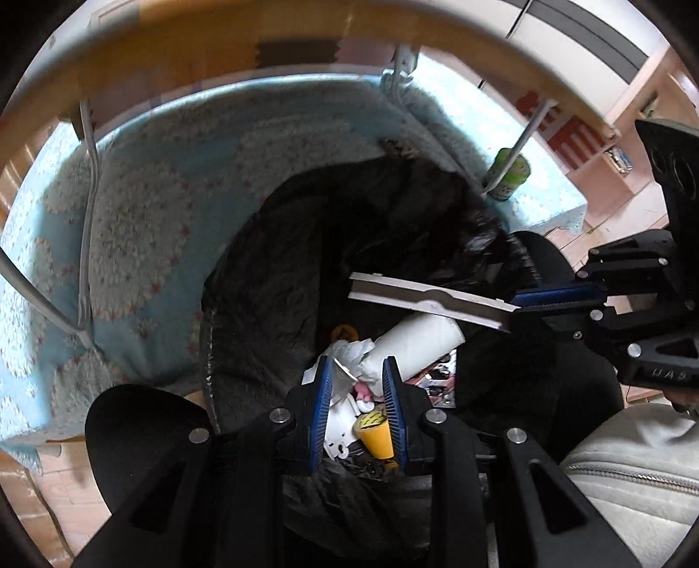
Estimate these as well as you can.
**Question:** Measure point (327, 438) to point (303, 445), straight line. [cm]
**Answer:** Around 19.5 centimeters.

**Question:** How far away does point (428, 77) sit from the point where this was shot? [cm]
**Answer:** Around 58.1 centimeters.

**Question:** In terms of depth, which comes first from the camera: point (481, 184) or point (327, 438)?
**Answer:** Point (327, 438).

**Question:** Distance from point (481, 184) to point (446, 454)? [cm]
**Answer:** Around 52.6 centimeters.

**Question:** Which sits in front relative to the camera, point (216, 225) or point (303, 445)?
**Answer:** Point (303, 445).

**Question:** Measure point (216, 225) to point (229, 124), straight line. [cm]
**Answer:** Around 20.8 centimeters.

